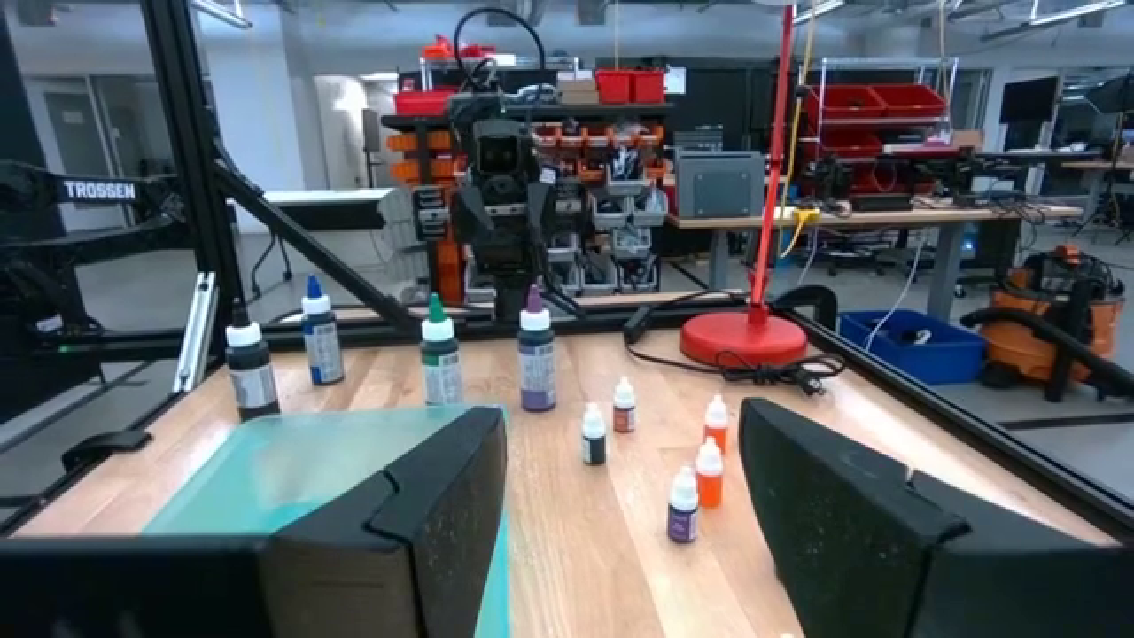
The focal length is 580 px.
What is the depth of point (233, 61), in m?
4.387
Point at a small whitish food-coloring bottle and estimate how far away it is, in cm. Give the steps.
Position in the image: (683, 493)
Endpoints: (683, 466), (683, 541)
Size in the image = 541 - 466 = 75 px
True size ≈ 4.7 cm
Depth = focal length × true size / size in the image = 580 × 4.7 / 75 = 36.3 cm
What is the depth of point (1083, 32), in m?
4.402
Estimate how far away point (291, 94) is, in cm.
447.3
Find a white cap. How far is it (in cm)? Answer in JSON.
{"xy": [711, 463], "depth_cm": 39.3}
